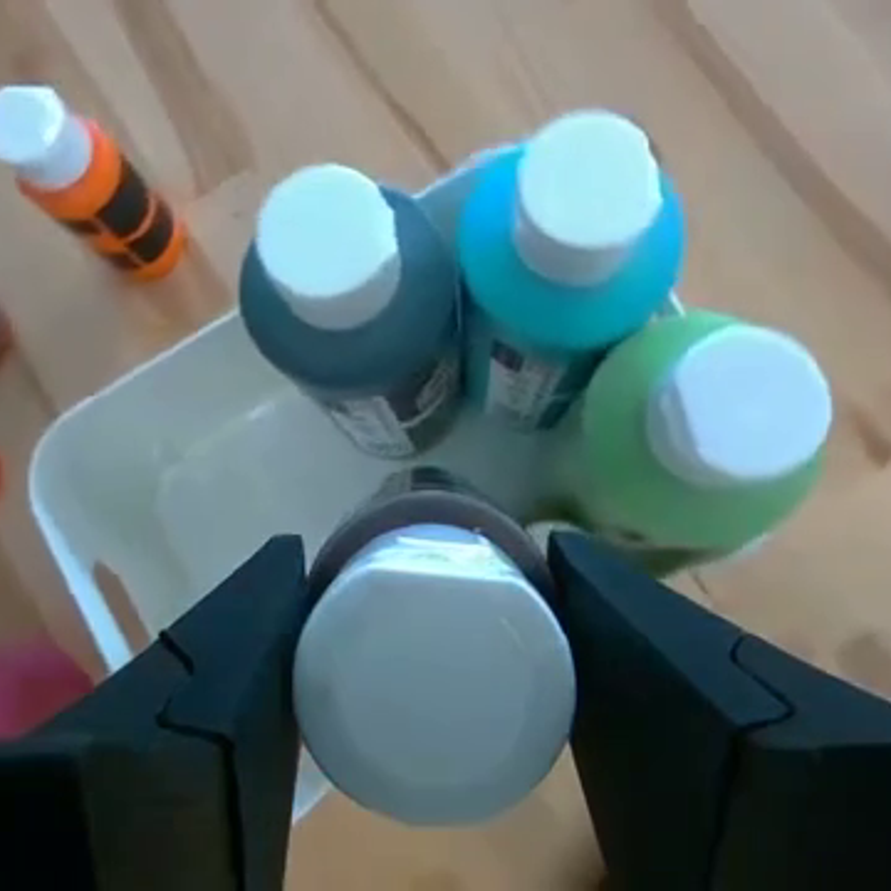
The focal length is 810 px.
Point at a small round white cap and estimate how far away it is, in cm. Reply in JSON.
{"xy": [325, 221], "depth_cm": 15.4}
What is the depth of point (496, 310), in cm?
17.6
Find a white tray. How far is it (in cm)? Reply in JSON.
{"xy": [199, 461], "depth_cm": 32.0}
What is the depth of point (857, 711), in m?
0.06
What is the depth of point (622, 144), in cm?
14.9
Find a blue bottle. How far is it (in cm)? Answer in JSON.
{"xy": [572, 223], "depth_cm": 14.8}
